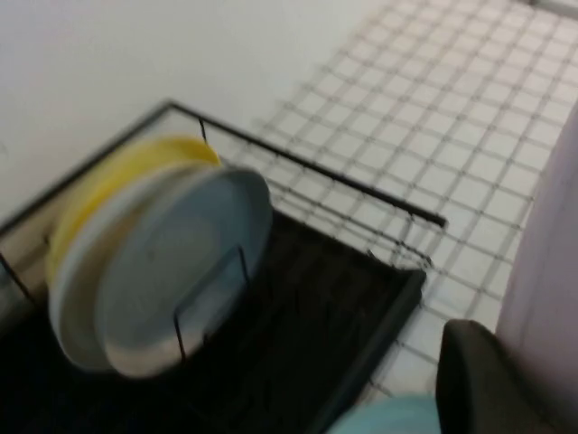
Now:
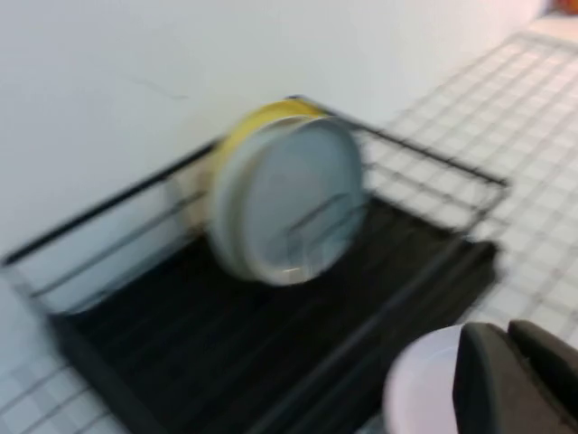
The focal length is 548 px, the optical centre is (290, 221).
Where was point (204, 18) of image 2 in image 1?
out of view
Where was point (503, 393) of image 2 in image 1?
on the gripper
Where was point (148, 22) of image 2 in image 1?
out of view
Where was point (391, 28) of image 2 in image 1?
out of view
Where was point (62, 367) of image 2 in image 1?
out of view
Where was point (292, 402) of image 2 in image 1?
out of view
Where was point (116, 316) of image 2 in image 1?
out of view
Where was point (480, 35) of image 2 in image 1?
out of view
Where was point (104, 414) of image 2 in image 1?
out of view
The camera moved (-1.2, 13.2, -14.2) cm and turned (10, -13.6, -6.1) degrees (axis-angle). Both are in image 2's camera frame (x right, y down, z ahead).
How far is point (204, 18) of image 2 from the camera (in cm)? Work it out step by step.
Match in image 1: out of view, so can't triangulate
Depth ≈ 55.8 cm
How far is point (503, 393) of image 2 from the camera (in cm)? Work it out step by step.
Match in image 1: it moves with the camera, so can't triangulate
Depth ≈ 8.5 cm
